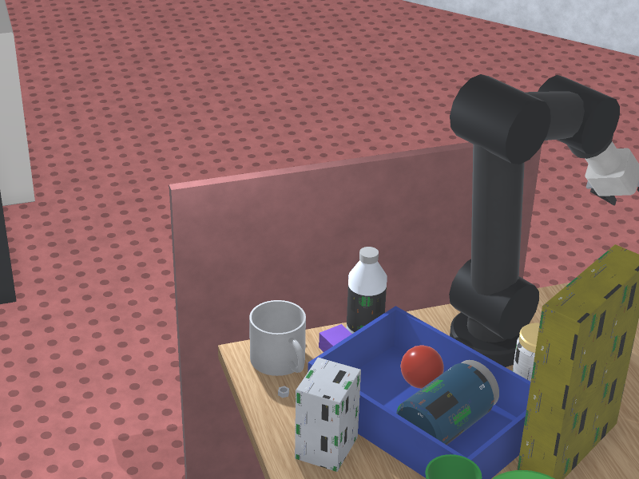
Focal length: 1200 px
1. Please tell me the depth of the jar @ (452, 401) as seen from the camera.
a) 2.8ft b) 5.6ft
b
2. Give me the depth of the bottle @ (366, 290).
a) 10.7ft b) 6.2ft
b
3. Please compare pixel (218, 62) and the box @ (581, 364) and say which is nearer to the camera.
a) the box @ (581, 364) b) pixel (218, 62)
a
4. Pick the farther one: pixel (121, 290) or pixel (61, 423).
a) pixel (121, 290) b) pixel (61, 423)
a
